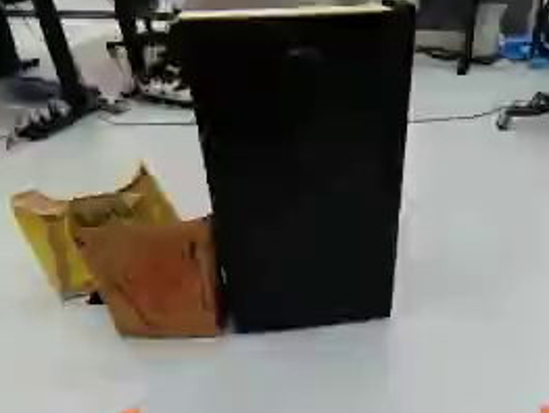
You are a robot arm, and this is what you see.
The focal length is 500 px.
Which is the far one, the fridge at pixel (x=305, y=180) or the point at (x=84, y=9)?
A: the fridge at pixel (x=305, y=180)
B: the point at (x=84, y=9)
B
Which is the far one, the point at (x=428, y=21) or the point at (x=445, y=257)?
A: the point at (x=428, y=21)
B: the point at (x=445, y=257)
A
Which is the far one, the point at (x=524, y=55) or the point at (x=72, y=322)?
A: the point at (x=72, y=322)
B: the point at (x=524, y=55)
B
Which is the far one, the point at (x=257, y=259) or the point at (x=441, y=270)?
A: the point at (x=441, y=270)
B: the point at (x=257, y=259)
A
The point at (x=72, y=322) from the fridge at pixel (x=305, y=180), distance?
A: 156 cm
B: 82 cm
B
